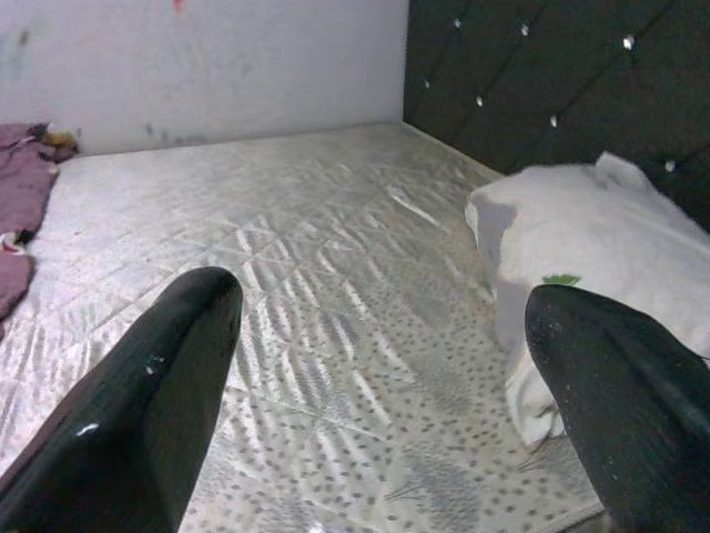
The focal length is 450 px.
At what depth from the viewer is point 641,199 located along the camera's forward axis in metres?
0.696

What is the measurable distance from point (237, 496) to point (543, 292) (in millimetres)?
464

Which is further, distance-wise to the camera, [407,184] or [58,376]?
[407,184]

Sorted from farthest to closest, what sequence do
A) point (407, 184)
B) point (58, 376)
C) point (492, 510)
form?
point (407, 184) > point (58, 376) > point (492, 510)

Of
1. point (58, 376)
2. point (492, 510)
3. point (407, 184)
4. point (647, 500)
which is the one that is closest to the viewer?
point (647, 500)

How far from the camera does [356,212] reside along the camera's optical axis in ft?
3.326

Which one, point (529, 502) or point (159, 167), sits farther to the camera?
point (159, 167)

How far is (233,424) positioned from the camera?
0.540 meters

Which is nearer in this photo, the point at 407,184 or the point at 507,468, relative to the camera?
the point at 507,468

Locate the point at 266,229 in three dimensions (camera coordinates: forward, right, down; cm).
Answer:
(94.0, -19.0, -8.0)

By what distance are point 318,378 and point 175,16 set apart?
1.124 m

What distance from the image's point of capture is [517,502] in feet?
1.529

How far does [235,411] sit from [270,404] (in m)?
0.042

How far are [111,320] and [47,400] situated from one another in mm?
154

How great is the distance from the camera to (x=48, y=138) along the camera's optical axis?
1.191m

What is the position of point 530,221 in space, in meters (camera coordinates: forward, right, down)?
(0.708, 0.270, -0.073)

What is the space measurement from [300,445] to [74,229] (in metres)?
0.716

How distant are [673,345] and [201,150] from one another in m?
1.406

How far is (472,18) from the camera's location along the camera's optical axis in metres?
1.184

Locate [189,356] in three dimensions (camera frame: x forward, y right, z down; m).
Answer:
(0.073, -0.027, 0.014)

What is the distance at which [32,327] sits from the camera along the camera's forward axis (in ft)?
2.228

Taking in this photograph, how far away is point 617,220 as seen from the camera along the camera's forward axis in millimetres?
643

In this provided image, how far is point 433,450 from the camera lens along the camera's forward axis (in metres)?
0.515
